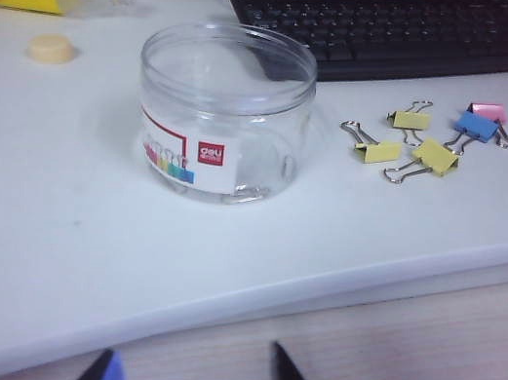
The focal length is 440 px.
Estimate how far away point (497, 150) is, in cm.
31.6
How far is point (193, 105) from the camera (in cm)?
21.6
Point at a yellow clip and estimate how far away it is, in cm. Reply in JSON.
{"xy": [373, 151], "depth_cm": 29.0}
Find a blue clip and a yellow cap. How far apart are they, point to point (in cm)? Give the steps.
Blue clip: pixel (471, 125), depth: about 32.9 cm
Yellow cap: pixel (51, 49), depth: about 35.8 cm
Offset across the image: about 32.9 cm
Depth offset = 35.8 - 32.9 = 2.9 cm
Total distance = sqrt(offset across the image^2 + depth offset^2) = sqrt(32.9^2 + 2.9^2) = 33.0 cm
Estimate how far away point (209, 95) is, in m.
0.21
